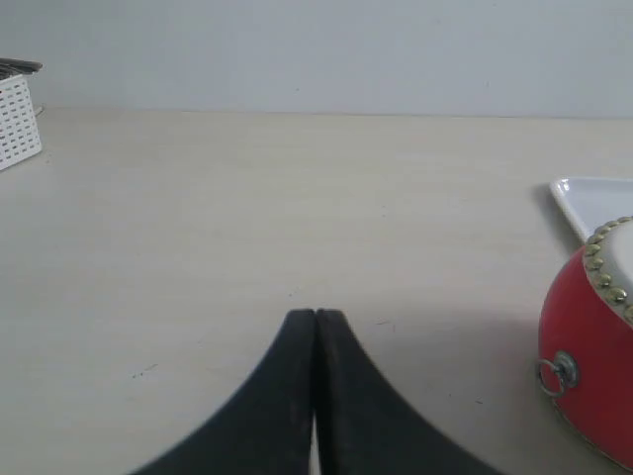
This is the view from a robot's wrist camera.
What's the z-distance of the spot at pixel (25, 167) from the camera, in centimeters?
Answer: 53.6 cm.
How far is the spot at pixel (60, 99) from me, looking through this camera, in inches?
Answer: 26.3 in.
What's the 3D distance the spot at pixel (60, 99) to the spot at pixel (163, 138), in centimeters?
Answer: 18.4 cm.
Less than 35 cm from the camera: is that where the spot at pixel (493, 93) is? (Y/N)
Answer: N.
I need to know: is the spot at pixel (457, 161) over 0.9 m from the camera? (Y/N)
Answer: N.
